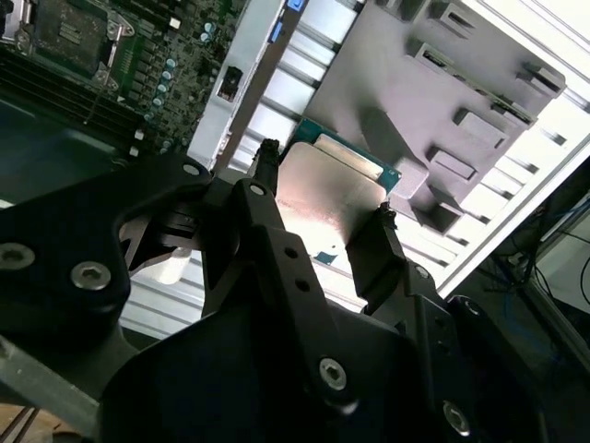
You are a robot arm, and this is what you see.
Which is nearer to the camera, would you say: the cpu seen at x=325, y=198 or the surface at x=525, y=209?
the cpu seen at x=325, y=198
the surface at x=348, y=317 vs the surface at x=99, y=308, which is further away
the surface at x=348, y=317
Let me know the depth of the surface at x=123, y=349.
65 millimeters
Distance, the cpu seen at x=325, y=198 to the surface at x=534, y=401?
88 millimeters
Give the depth of the surface at x=128, y=430 relative to the camera.
50 millimeters
